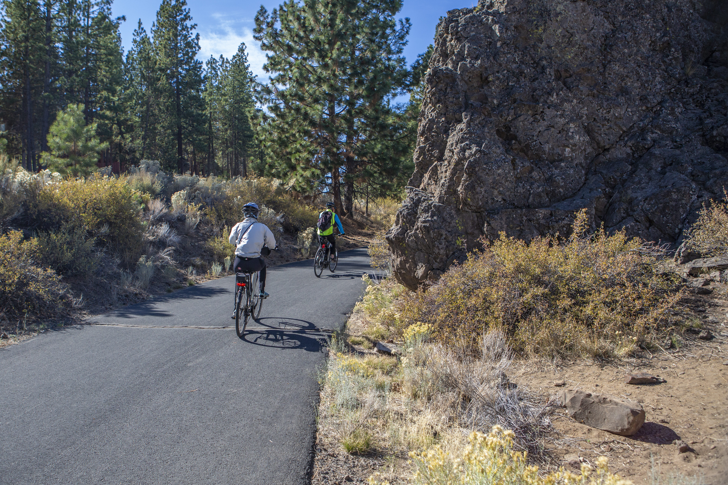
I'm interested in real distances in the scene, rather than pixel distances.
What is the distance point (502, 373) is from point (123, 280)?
9.06m

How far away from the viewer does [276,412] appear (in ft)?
13.9

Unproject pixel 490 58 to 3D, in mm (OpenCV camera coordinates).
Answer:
(2350, -3415, 7527)

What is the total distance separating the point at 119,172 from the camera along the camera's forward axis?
37156 millimetres

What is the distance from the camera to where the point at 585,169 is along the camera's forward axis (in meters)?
7.05

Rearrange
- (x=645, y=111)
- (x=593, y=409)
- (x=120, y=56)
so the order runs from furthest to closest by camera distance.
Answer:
1. (x=120, y=56)
2. (x=645, y=111)
3. (x=593, y=409)

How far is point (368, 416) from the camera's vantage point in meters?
4.07

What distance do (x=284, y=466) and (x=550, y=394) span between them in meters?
2.72

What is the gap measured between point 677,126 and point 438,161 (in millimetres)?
3895

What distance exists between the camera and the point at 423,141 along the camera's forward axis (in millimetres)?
8234

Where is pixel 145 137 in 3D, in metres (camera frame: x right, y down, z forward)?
(-21.50, -10.30, 39.88)

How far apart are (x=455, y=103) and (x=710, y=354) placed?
548 cm

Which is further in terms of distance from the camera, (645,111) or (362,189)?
(362,189)

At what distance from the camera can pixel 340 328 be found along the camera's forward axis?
7.42m

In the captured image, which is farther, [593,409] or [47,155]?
[47,155]

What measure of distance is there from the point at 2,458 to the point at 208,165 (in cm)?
5534

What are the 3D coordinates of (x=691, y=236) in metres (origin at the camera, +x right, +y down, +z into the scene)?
(4.52, -0.09, 5.59)

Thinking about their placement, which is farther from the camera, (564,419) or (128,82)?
(128,82)

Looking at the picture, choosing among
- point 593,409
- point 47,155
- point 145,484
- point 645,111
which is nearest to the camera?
point 145,484

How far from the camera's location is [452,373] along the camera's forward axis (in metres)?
4.46

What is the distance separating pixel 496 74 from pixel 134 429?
25.0 feet

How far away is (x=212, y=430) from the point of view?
3830mm

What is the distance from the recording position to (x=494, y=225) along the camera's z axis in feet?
22.4
